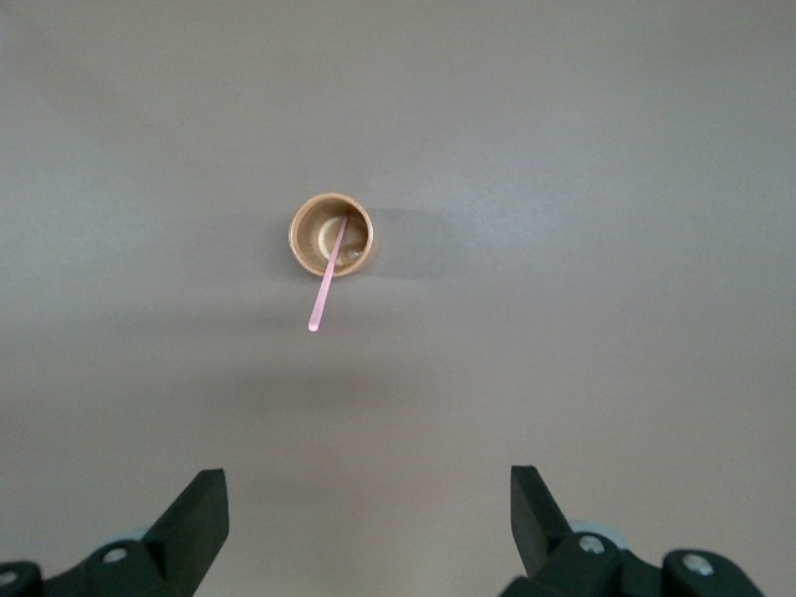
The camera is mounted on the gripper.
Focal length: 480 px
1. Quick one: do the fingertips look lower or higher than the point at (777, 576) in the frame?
In the frame, the fingertips appear higher than the point at (777, 576).
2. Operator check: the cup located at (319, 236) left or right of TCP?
Confirmed: left.
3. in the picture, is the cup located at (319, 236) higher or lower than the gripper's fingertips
The cup located at (319, 236) is higher in the picture.
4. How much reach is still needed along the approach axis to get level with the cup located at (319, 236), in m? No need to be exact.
Approx. 0.42 m.
